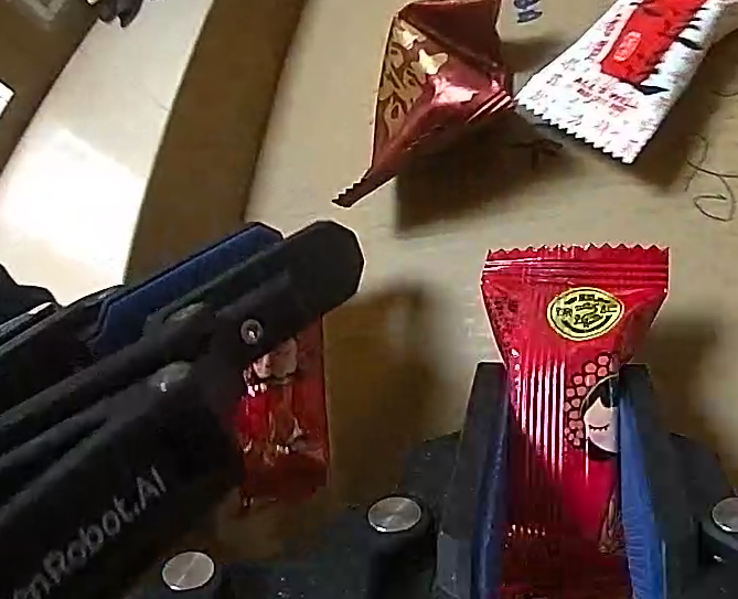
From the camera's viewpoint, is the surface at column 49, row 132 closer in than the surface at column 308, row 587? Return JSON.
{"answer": false}
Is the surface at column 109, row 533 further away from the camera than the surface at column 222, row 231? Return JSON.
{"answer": false}
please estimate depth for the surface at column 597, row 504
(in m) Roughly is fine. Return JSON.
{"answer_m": 0.10}
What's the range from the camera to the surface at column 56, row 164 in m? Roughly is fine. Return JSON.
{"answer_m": 2.35}
